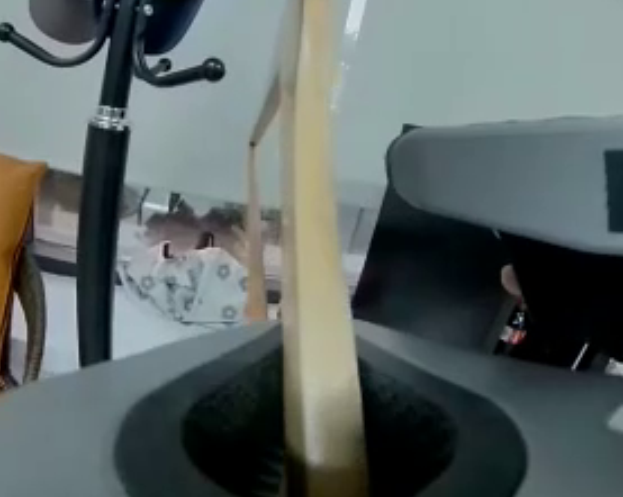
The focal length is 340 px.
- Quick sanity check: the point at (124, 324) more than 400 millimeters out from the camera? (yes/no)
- yes
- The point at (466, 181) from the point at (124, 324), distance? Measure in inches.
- 38 inches
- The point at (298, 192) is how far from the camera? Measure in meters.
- 0.10 meters
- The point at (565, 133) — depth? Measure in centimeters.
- 7 centimeters
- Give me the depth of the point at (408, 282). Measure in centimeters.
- 65 centimeters
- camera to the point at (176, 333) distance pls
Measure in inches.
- 35 inches
